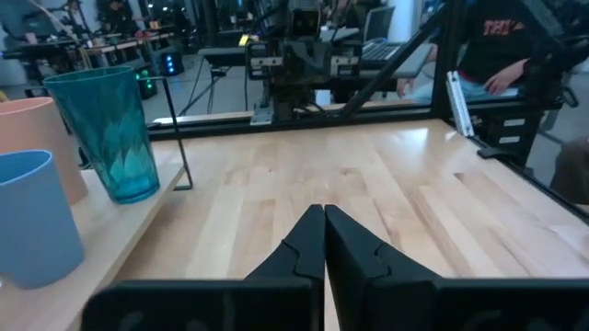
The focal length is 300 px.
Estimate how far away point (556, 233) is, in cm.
33.5
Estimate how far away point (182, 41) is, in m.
4.53
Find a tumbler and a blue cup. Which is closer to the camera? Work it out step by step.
Tumbler: pixel (105, 133), depth ≈ 33.3 cm
Blue cup: pixel (33, 216), depth ≈ 23.9 cm
Depths: 23.9 < 33.3
Answer: blue cup
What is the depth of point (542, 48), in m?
0.63
